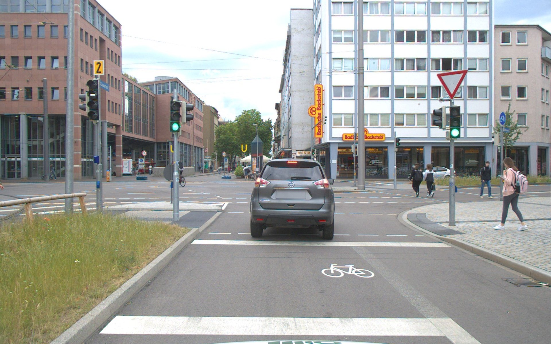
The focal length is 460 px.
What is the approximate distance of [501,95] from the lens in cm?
5382

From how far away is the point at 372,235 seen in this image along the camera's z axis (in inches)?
417

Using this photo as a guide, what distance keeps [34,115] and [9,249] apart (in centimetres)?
5022

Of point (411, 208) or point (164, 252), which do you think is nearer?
point (164, 252)

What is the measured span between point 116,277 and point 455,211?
12.8 metres

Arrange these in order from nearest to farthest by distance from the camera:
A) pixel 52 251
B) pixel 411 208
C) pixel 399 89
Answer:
pixel 52 251 → pixel 411 208 → pixel 399 89

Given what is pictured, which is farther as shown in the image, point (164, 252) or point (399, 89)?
point (399, 89)

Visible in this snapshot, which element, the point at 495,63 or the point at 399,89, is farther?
the point at 399,89

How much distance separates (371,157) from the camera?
5971cm

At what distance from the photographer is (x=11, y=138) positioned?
168ft

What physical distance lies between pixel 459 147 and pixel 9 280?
56629 mm

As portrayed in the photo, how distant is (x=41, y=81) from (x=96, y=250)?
50187 mm

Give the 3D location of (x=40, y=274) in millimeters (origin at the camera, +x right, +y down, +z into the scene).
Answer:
(-2588, 1085, 5004)

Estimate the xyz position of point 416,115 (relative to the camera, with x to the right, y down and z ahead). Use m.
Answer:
(14.47, -5.42, 49.25)

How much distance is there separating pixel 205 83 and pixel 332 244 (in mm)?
23817

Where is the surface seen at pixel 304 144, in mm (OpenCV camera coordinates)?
(3282, -3167, 63235)

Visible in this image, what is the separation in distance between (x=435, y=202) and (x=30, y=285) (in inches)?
744

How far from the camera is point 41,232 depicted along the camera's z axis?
246 inches

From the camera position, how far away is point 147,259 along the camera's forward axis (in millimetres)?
6965

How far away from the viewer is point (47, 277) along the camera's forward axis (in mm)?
4981

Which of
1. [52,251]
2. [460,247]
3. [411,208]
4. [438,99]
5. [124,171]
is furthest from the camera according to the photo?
[124,171]

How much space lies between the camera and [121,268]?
6.22 meters

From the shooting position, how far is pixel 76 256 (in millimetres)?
5689
